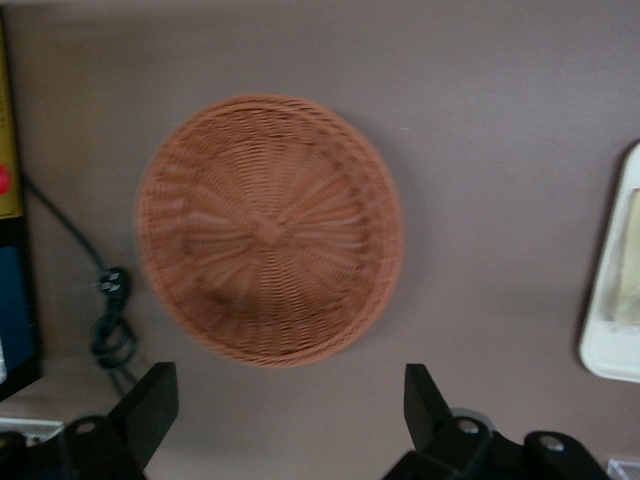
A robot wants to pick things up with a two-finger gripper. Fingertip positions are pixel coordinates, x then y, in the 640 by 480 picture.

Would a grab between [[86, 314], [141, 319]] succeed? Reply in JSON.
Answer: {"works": true}

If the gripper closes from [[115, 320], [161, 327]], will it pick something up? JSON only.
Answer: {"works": false, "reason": "finger_hits_object"}

